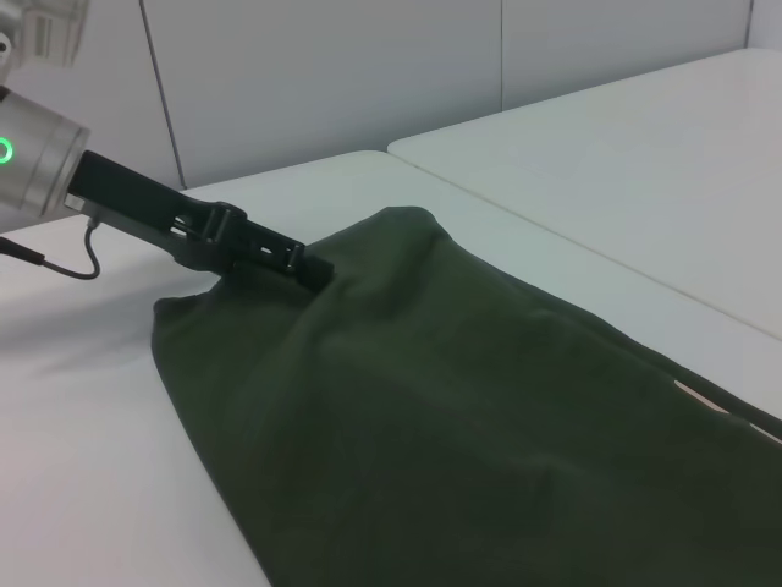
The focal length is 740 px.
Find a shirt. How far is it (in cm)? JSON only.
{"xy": [464, 405], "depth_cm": 37.7}
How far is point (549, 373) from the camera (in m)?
0.39
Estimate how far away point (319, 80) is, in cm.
76.4
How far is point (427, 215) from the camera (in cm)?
55.7
